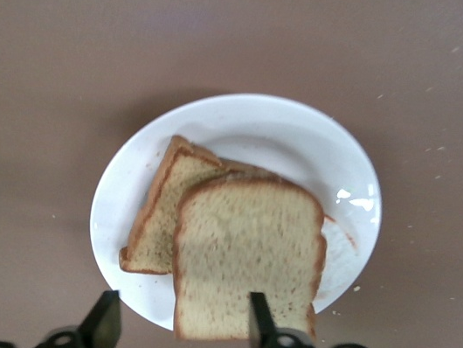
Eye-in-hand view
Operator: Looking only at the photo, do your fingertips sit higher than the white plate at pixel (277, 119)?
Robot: No
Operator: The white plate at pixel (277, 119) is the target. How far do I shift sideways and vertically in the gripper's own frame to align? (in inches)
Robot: Right by 2.3 inches, up by 3.8 inches
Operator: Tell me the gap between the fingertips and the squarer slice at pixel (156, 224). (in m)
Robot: 0.094 meters
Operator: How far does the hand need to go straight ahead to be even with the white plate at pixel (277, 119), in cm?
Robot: 7.6 centimeters
